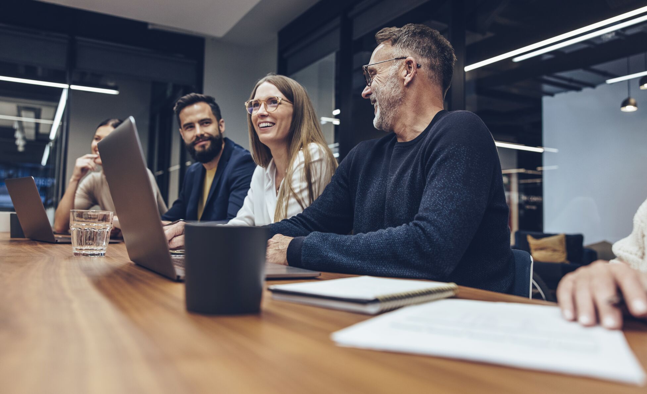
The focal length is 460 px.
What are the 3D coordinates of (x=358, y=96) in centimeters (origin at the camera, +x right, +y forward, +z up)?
(33, 435, 96)

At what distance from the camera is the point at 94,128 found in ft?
18.8

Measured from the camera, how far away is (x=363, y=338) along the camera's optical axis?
1.21 ft

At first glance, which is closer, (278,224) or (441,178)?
(441,178)

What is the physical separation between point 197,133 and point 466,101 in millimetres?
2354

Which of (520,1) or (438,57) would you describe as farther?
(520,1)

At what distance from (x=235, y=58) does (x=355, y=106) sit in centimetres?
234

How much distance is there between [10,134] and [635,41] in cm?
625

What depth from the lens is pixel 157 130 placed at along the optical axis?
609 cm

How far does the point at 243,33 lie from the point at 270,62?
1.55 feet

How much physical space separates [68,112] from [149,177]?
501cm

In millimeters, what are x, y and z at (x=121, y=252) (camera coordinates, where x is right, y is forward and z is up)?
(-563, 1268, -153)

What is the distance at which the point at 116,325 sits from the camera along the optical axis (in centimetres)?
43

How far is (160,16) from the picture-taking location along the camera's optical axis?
455 cm

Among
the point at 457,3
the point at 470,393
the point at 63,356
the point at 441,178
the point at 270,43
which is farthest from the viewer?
the point at 270,43

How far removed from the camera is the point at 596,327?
1.41 feet

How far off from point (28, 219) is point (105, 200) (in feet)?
4.47

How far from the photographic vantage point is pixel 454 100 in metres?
3.32

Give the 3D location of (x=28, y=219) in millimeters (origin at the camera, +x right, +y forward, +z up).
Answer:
(-1092, 1687, -82)

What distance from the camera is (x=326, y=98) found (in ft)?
15.9

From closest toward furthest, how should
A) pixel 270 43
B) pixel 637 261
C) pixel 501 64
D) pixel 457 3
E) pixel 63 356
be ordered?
pixel 63 356 → pixel 637 261 → pixel 457 3 → pixel 501 64 → pixel 270 43

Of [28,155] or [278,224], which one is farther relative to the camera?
[28,155]

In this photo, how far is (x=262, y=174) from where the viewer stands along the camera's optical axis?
2.17m
